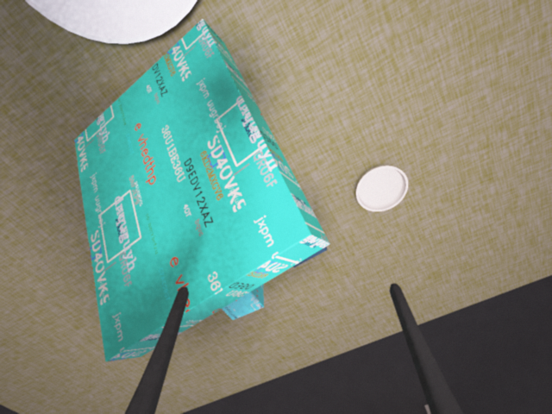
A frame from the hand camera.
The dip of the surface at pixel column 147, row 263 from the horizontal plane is 57 deg.
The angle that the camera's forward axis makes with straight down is 33 deg.
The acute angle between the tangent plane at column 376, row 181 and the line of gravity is 90 deg.
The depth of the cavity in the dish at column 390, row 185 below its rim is 0.6 centimeters.
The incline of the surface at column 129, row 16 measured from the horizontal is 36 deg.
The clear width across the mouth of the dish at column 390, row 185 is 5.2 centimeters.
